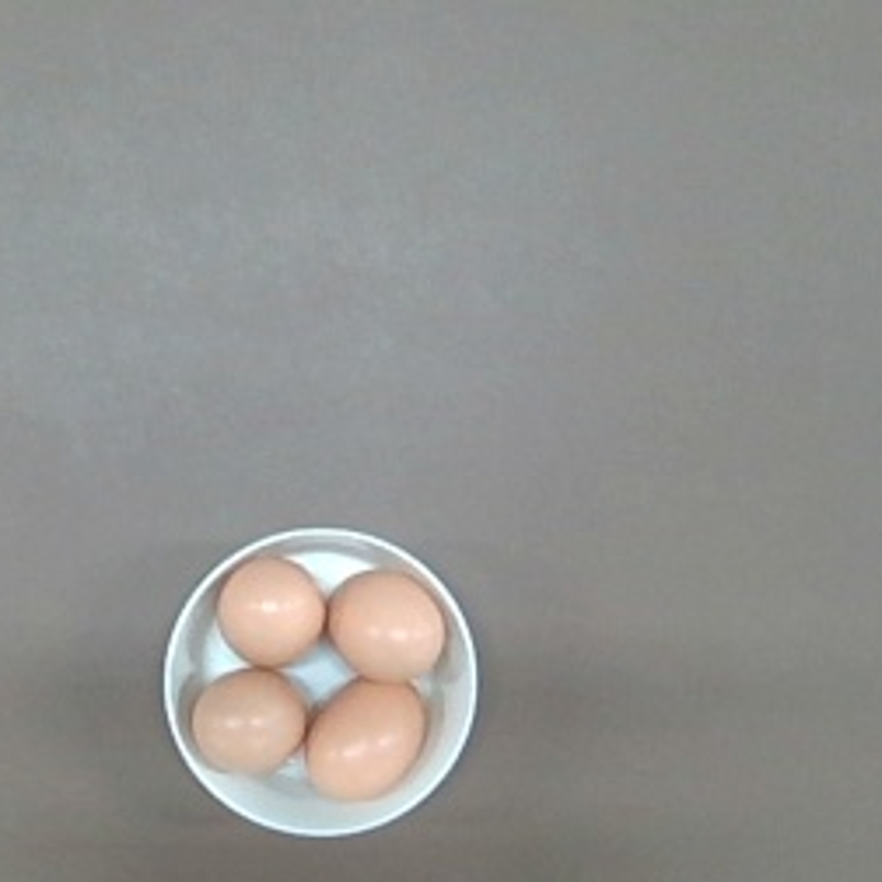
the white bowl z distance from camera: 52.9 centimetres
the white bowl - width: 12.0 centimetres
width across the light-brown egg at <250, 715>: 4.3 centimetres
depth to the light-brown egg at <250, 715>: 51.5 centimetres
